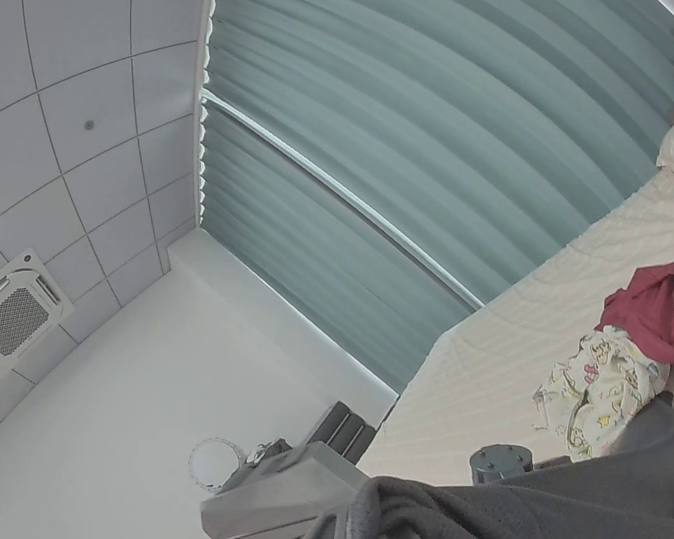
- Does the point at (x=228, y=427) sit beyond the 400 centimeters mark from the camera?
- no
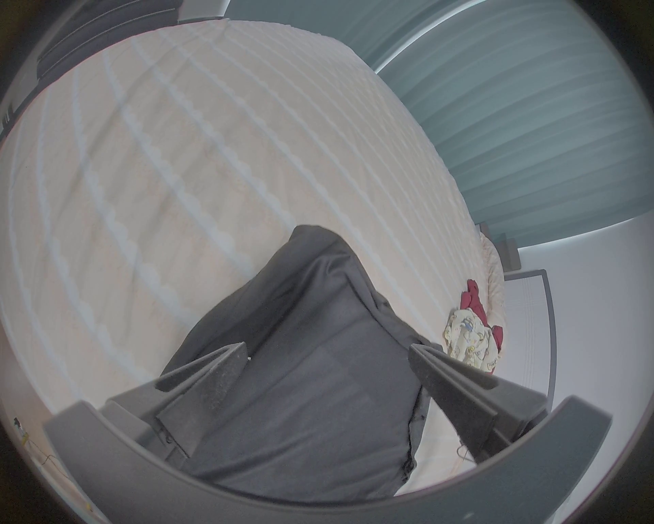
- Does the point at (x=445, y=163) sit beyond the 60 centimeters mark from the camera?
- yes
